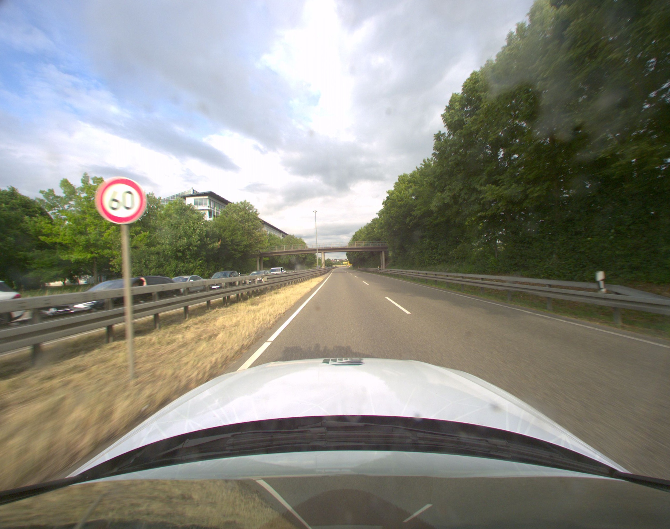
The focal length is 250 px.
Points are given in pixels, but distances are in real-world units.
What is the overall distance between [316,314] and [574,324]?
657 cm

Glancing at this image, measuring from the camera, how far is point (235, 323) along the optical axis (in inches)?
240

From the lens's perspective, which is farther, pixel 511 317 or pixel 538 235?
pixel 538 235

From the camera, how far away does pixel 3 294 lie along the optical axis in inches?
319

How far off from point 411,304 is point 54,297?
9217mm

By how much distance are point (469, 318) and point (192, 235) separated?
1314 inches

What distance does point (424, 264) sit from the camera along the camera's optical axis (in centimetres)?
3213

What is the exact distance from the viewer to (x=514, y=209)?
43.4 feet

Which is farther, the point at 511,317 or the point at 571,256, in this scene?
the point at 571,256

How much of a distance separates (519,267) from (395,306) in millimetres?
10551

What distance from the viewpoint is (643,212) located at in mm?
8480

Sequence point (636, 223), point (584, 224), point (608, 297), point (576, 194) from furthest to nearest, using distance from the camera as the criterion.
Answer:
point (576, 194), point (584, 224), point (636, 223), point (608, 297)

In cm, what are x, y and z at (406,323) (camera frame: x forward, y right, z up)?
(651, 173, -156)

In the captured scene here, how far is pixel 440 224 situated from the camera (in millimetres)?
28783

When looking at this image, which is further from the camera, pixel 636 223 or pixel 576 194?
pixel 576 194

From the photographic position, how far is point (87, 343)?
18.5 feet

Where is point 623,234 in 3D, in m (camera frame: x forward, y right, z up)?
(9.60, 10.86, 1.07)

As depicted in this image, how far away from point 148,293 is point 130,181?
4.23 m

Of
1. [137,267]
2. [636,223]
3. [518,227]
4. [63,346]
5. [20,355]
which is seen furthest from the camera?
[137,267]

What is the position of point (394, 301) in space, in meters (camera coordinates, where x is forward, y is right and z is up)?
(10.28, 2.23, -1.57)

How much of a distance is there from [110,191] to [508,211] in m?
17.9

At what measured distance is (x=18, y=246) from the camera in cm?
2898

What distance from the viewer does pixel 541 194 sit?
11975mm
